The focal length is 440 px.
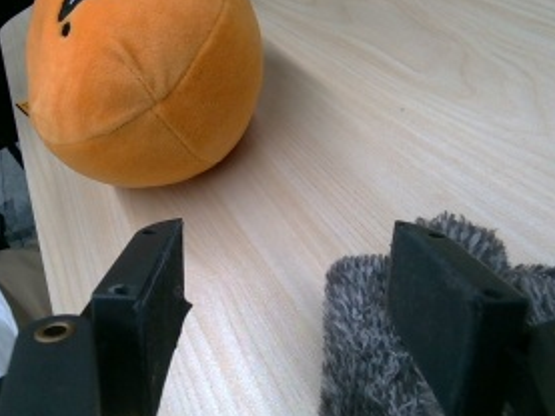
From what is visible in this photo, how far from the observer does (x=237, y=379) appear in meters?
0.166

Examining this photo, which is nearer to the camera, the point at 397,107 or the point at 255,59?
the point at 255,59

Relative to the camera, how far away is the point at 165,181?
0.690 feet

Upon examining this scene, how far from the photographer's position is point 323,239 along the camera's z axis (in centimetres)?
19.2

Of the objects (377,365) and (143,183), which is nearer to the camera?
(377,365)

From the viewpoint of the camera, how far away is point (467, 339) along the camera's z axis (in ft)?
0.231

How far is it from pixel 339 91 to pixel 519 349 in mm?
197

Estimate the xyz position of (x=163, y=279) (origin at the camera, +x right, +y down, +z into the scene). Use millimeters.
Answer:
(-22, 14, 83)

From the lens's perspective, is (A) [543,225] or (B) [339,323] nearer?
(B) [339,323]

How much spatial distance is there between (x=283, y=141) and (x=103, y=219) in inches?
4.40

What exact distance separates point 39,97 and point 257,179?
0.108 m

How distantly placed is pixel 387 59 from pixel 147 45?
141 millimetres

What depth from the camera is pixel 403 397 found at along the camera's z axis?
0.417 feet

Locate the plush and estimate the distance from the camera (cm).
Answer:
(143, 75), 16.9 cm

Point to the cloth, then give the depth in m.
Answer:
(389, 391), 0.130 m

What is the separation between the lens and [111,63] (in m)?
0.167

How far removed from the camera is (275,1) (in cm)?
32.9

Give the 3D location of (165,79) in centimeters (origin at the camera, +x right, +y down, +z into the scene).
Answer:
(-4.5, -5.2, 17.2)

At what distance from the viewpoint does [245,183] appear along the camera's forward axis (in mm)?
227
